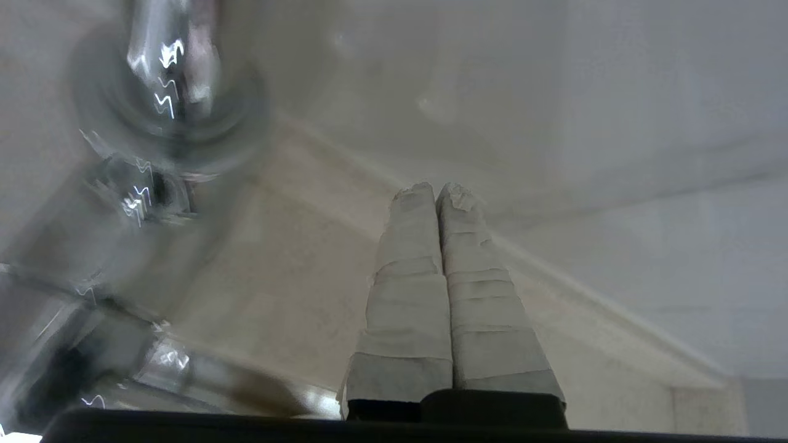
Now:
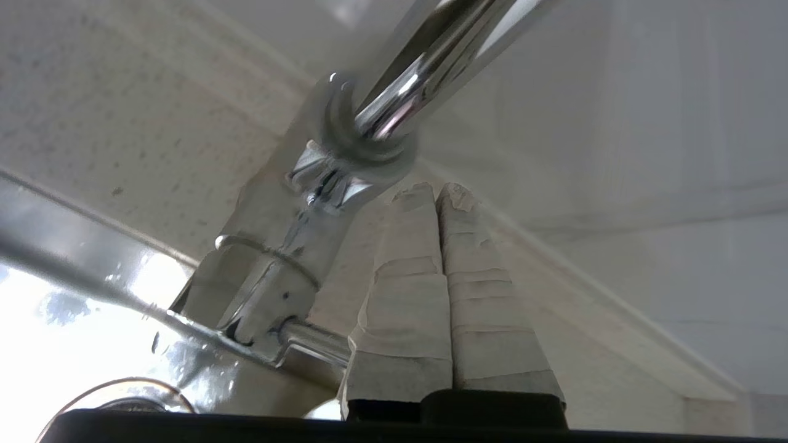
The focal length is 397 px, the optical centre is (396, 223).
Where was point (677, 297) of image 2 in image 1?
[653, 284]
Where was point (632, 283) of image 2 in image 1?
[601, 271]
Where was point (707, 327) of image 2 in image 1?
[690, 314]
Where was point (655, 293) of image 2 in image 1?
[628, 281]
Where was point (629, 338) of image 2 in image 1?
[604, 330]
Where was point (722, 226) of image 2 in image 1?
[699, 199]
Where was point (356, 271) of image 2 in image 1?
[263, 284]
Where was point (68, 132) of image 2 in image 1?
out of view
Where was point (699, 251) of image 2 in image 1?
[674, 231]
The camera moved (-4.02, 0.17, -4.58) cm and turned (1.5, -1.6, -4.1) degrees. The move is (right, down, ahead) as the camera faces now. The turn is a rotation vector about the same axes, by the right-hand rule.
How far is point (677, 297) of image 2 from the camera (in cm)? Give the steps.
In image 1: (653, 284)
Lens distortion: small
Without the rotation = (653, 284) rotated by (-1.5, 1.6, 4.1) degrees = (665, 315)
Shift in y = 315 - 297 = 18 px
Pixels from centre = 315 - 223 = 92 px
Depth = (focal length * move down - pixels from centre * move ahead) / shift = (397 * 0.17 - 92 * (-4.58)) / 18 = (67.49 - (-421.36)) / 18 = 488.85 / 18 = 27.2 cm
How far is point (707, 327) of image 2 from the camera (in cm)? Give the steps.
In image 1: (690, 314)
Lens distortion: small
Without the rotation = (690, 314) rotated by (-1.5, 1.6, 4.1) degrees = (702, 349)
Shift in y = 349 - 327 = 22 px
Pixels from centre = 349 - 223 = 126 px
Depth = (focal length * move down - pixels from centre * move ahead) / shift = (397 * 0.17 - 126 * (-4.58)) / 22 = (67.49 - (-577.08)) / 22 = 644.57 / 22 = 29.3 cm
